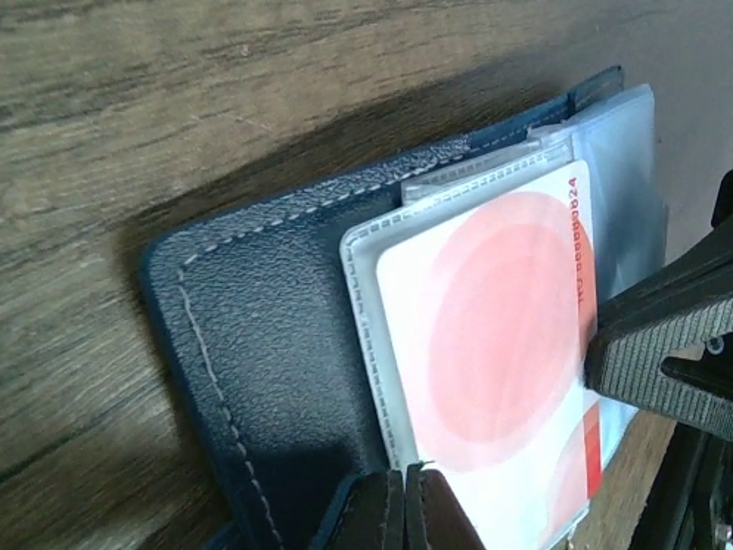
Input: The spot at pixel (x=258, y=14) is it farther from camera than the spot at pixel (x=637, y=361)? (yes/no)
Output: no
Input: Could you check which is nearer to the camera, the spot at pixel (x=145, y=90) or the spot at pixel (x=674, y=472)?
Output: Depth-wise, of the spot at pixel (x=145, y=90) and the spot at pixel (x=674, y=472), the nearer is the spot at pixel (x=145, y=90).
Input: Camera-wise, the spot at pixel (x=713, y=320) or the spot at pixel (x=55, y=221), which is closer?
Output: Between the spot at pixel (x=713, y=320) and the spot at pixel (x=55, y=221), the one more in the foreground is the spot at pixel (x=55, y=221).
Input: how far away is the spot at pixel (x=205, y=173) from the camera in this shot
Output: Along the camera's viewing axis, the spot at pixel (x=205, y=173) is 7.9 cm out.
Input: Taking depth into account, what's the distance between the spot at pixel (x=674, y=472) and the spot at pixel (x=145, y=90)?
Output: In the real scene, the spot at pixel (x=674, y=472) and the spot at pixel (x=145, y=90) are separated by 31.6 cm, point to point.
